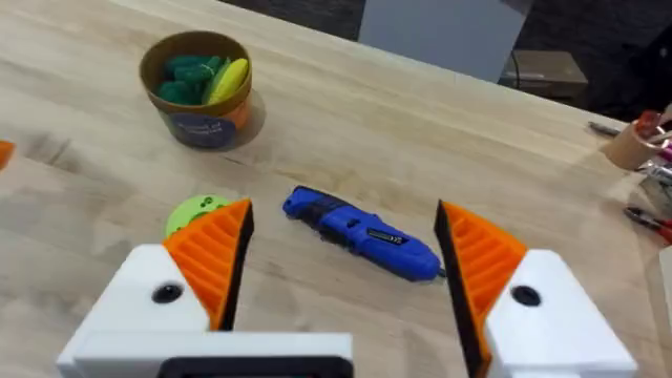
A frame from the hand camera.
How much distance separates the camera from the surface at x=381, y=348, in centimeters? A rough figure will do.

46 centimeters.

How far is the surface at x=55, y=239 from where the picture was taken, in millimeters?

467 millimeters.

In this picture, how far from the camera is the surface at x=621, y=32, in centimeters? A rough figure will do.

230 centimeters.

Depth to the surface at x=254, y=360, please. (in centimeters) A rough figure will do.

10 centimeters.

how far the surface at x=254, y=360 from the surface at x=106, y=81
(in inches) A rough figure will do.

25 inches.

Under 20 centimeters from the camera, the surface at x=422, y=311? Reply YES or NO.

NO.

